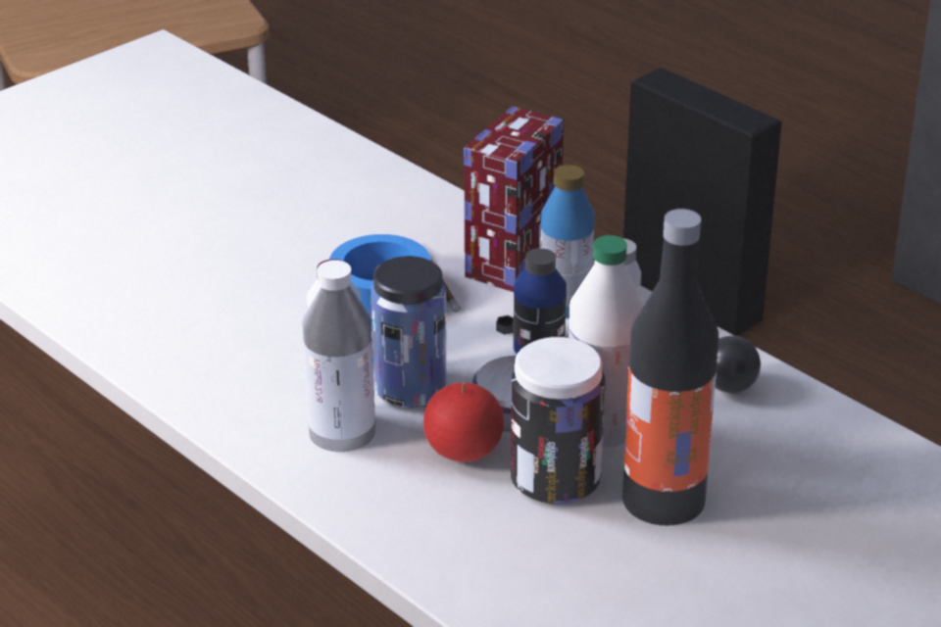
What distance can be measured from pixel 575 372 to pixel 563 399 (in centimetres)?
2.7

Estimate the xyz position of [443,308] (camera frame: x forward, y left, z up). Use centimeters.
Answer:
(188.5, 2.6, 0.5)

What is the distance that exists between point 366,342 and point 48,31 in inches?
66.97

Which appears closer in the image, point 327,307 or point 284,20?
point 327,307

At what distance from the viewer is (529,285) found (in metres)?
1.951

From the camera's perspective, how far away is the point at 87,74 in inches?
98.84

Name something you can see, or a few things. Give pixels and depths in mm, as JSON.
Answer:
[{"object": "bottle", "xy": [338, 363], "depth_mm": 1815}]

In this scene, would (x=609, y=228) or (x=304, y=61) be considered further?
(x=304, y=61)

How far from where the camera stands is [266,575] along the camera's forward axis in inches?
113.64

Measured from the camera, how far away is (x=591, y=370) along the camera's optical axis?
5.740 ft

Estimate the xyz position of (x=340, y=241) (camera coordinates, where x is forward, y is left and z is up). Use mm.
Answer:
(2182, 143, 79)

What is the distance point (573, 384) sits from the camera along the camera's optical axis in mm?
1733

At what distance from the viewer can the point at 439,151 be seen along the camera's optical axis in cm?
391.7

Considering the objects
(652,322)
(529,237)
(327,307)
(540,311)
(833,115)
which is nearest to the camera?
(652,322)

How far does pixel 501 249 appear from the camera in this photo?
2.074 m

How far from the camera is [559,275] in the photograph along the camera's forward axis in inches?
77.23

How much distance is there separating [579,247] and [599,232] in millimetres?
1662

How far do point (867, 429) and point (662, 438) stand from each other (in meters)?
0.274
